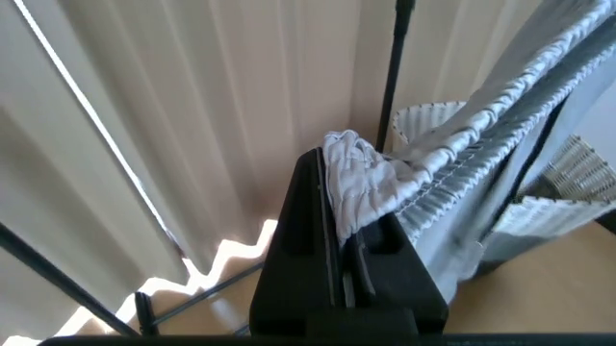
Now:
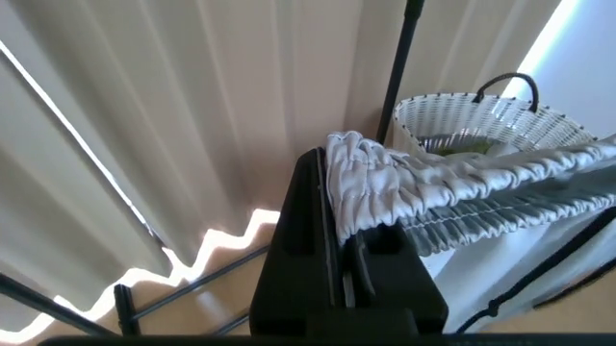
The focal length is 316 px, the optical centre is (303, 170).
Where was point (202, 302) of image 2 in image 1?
[216, 308]
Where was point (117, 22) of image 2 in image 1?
[151, 49]
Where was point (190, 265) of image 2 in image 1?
[206, 274]
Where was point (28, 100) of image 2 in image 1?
[77, 116]
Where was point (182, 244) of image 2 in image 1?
[199, 252]
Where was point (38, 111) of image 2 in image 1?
[83, 125]
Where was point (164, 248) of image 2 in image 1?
[182, 257]
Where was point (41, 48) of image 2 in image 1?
[93, 71]
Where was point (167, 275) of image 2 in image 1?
[185, 283]
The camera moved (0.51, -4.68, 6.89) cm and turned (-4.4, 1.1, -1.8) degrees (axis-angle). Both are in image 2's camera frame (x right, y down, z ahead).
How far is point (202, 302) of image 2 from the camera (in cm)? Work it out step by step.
In image 1: (216, 308)
Lens distortion: small
Without the rotation = (216, 308) rotated by (4.4, -1.1, 1.8) degrees = (208, 278)
Shift in y = 278 − 302 = -24 px
Pixels from centre = 278 − 170 = 108 px
Depth = (focal length × move down − pixels from centre × move ahead) / shift = (316 × (-4.68) − 108 × 6.89) / (-24) = (-1478.88 − 744.12) / (-24) = -2223 / (-24) = 92.6 cm
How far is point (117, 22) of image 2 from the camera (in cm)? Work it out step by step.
In image 1: (151, 49)
Lens distortion: small
Without the rotation = (151, 49) rotated by (4.4, -1.1, 1.8) degrees = (143, 14)
Shift in x = 143 − 117 = 26 px
Pixels from centre = 143 − 303 = -160 px
Depth = (focal length × move right − pixels from centre × move ahead) / shift = (316 × 0.51 − (-160) × 6.89) / 26 = (161.16 − (-1102.4)) / 26 = 1263.56 / 26 = 48.6 cm
